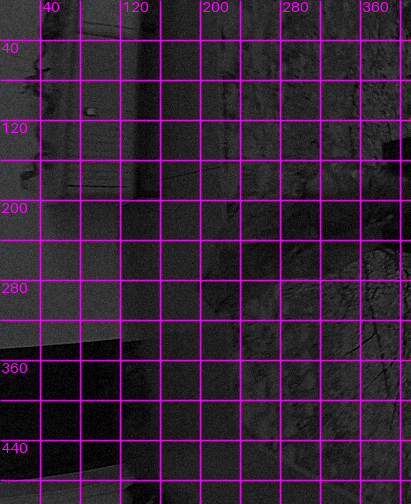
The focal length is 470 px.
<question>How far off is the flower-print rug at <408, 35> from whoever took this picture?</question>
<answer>About 25.3 cm.</answer>
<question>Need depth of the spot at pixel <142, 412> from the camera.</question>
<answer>About 221.3 cm.</answer>
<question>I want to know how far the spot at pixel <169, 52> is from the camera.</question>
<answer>About 170.4 cm.</answer>
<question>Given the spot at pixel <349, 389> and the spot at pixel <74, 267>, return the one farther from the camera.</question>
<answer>The spot at pixel <74, 267>.</answer>
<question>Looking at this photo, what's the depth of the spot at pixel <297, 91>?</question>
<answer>About 35.7 cm.</answer>
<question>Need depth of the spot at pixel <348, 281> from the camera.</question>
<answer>About 32.3 cm.</answer>
